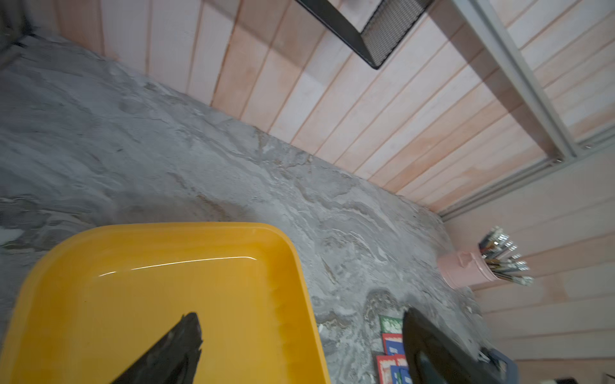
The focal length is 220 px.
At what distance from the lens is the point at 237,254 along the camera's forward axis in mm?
310

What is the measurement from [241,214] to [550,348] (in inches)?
32.83

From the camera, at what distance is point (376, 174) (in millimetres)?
652

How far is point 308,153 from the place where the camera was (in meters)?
0.537

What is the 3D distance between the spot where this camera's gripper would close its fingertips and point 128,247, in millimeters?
221

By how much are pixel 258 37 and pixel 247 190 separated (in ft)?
0.807

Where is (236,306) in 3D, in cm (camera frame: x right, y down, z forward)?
(-8.6, 13.5, 28.3)

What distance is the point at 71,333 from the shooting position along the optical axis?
0.623 feet

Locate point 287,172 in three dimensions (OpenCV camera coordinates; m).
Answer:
(-0.031, -0.048, 0.464)

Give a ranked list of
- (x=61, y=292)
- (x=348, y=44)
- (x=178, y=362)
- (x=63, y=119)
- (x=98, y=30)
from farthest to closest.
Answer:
(x=98, y=30)
(x=63, y=119)
(x=348, y=44)
(x=61, y=292)
(x=178, y=362)

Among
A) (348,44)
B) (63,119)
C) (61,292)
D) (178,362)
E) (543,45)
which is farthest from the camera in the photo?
(543,45)

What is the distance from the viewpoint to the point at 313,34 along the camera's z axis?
369mm

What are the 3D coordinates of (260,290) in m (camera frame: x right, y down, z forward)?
(-0.059, 0.126, 0.307)

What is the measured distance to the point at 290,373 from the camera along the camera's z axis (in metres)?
0.268

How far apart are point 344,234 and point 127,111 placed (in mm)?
437

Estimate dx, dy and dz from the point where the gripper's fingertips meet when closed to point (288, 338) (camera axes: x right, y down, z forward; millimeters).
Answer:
(-18, 122, 184)

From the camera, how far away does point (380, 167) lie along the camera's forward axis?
632mm

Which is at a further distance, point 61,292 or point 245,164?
point 245,164

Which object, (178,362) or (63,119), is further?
(63,119)

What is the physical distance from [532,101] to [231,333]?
28.42 inches

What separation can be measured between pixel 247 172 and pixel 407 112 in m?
0.388

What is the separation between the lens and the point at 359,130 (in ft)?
1.739

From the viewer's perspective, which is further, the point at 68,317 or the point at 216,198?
the point at 216,198

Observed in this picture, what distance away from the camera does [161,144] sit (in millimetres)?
339

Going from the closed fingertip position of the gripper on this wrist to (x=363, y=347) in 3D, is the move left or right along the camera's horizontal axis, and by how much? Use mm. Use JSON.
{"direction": "right", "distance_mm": 104}

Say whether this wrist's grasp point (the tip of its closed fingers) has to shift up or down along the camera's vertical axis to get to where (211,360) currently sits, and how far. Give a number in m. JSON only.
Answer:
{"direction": "down", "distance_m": 0.124}

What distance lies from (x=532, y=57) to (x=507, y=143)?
229 millimetres
